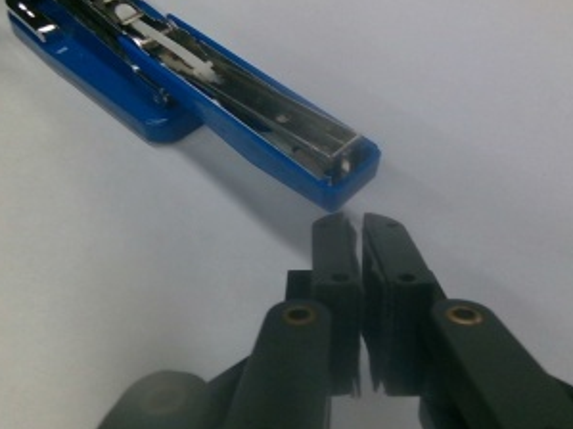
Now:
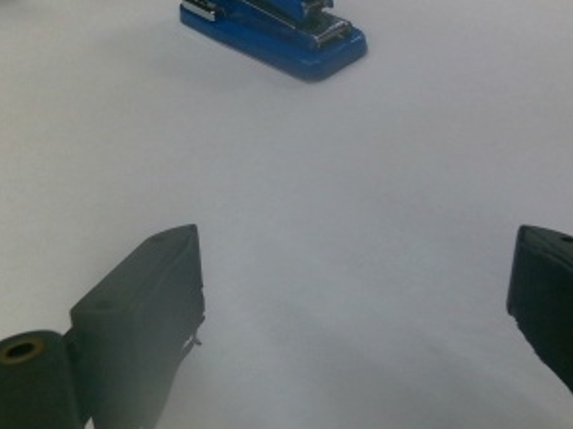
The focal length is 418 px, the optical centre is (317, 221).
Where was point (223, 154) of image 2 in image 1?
[17, 262]
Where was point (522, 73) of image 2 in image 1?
[426, 140]
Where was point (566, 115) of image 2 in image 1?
[467, 211]
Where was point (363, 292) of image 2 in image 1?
out of view
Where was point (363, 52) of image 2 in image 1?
hidden
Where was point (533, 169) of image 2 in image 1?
hidden
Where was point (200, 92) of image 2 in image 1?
[11, 154]
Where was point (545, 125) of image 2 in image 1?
[439, 227]
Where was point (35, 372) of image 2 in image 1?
on the gripper
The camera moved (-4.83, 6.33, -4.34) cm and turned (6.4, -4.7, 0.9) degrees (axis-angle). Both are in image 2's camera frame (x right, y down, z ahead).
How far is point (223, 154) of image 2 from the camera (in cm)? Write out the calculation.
Match in image 1: (17, 262)
Lens distortion: small
Corrected for the turn = (17, 262) rotated by (-6.4, 4.7, -0.9) degrees = (63, 311)
Disparity in x = 63 - 223 = -160 px
Pixels from centre = 63 - 317 = -254 px
Depth = (focal length · move right - pixels from centre · move ahead) / disparity = (418 · (-4.83) - (-254) · (-4.34)) / (-160) = (-2018.94 - 1102.36) / (-160) = -3121.3 / (-160) = 19.5 cm
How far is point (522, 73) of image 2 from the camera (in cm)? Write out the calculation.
Match in image 1: (426, 140)
Lens distortion: small
Corrected for the turn = (426, 140) rotated by (-6.4, 4.7, -0.9) degrees = (461, 184)
Disparity in y = 184 - 73 = 111 px
Pixels from centre = 184 - 221 = -37 px
Depth = (focal length · move down - pixels from centre · move ahead) / disparity = (418 · 6.33 - (-37) · (-4.34)) / 111 = (2645.94 - 160.58) / 111 = 2485.36 / 111 = 22.4 cm
